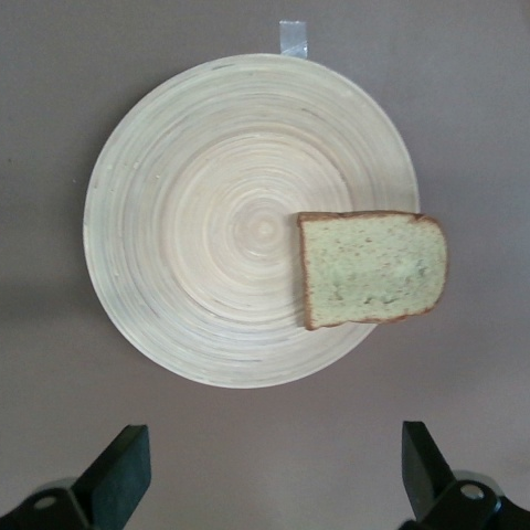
If the bread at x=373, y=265 were picked up and set down at the plate at x=246, y=142, it would have traveled across the image to the left.
Vertical direction in the photo, the plate at x=246, y=142 to the bread: down.
